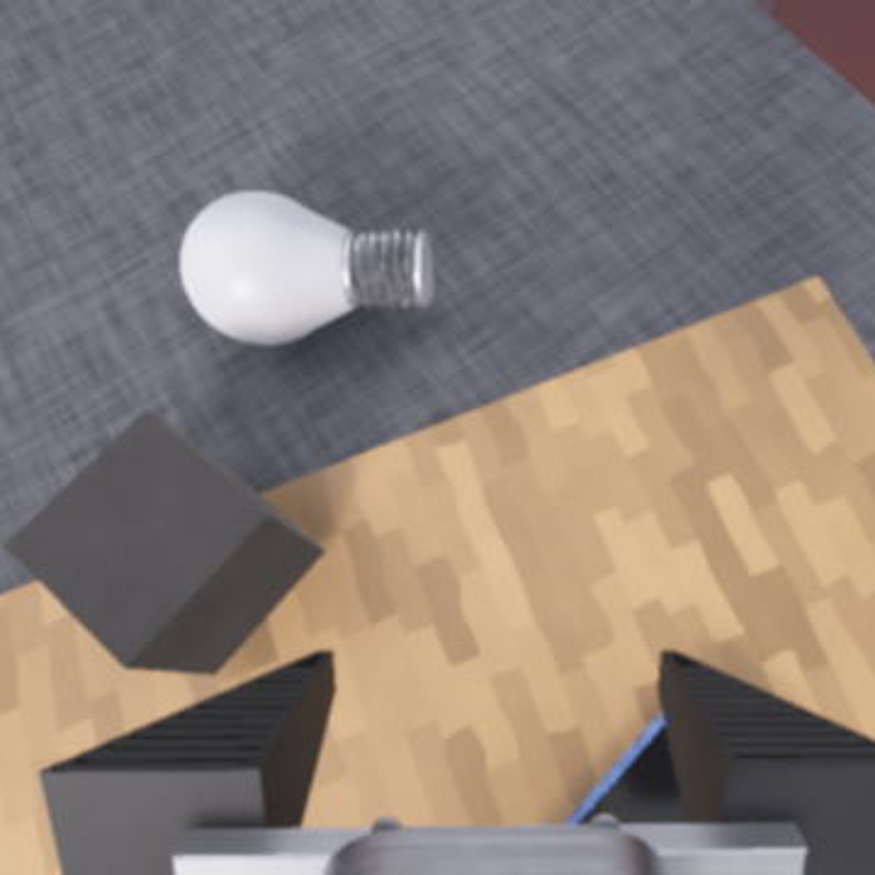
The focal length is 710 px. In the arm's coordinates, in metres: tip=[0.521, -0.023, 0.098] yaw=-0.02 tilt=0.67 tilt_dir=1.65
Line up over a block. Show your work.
Block: pixel (164, 552)
Going straight down, the gripper lands at: (514, 677)
Offset right in the image ≈ -0.090 m
Offset up in the image ≈ 0.031 m
Image right, in the arm's axes = (cos(yaw), sin(yaw)) = (cos(-0.02), sin(-0.02)) = (1.000, -0.020)
Image up, in the arm's axes = (-sin(yaw), cos(yaw)) = (0.020, 1.000)
Move = offset right * image right + offset up * image up = -0.090 * (1.000, -0.020) + 0.031 * (0.020, 1.000) = (-0.089, 0.033) m
Goal = tip + move = (0.521, -0.023) + (-0.089, 0.033) = (0.432, 0.010) m
Length of the move = sqrt((-0.089)^2 + 0.033^2) = 0.095 m
Lined up to begin with (within 0.02 m)? 0.095 >= 0.02, so no
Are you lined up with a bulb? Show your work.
Bulb: pixel (292, 268)
Going straight down, the gripper lands at: (514, 677)
Offset right in the image ≈ -0.069 m
Offset up in the image ≈ 0.124 m
Image right, in the arm's axes = (cos(yaw), sin(yaw)) = (cos(-0.02), sin(-0.02)) = (1.000, -0.020)
Image up, in the arm's axes = (-sin(yaw), cos(yaw)) = (0.020, 1.000)
Move = offset right * image right + offset up * image up = -0.069 * (1.000, -0.020) + 0.124 * (0.020, 1.000) = (-0.067, 0.125) m
Goal = tip + move = (0.521, -0.023) + (-0.067, 0.125) = (0.454, 0.102) m
Length of the move = sqrt((-0.067)^2 + 0.125^2) = 0.142 m
Lined up (within 0.02 m)? 0.142 >= 0.02, so no
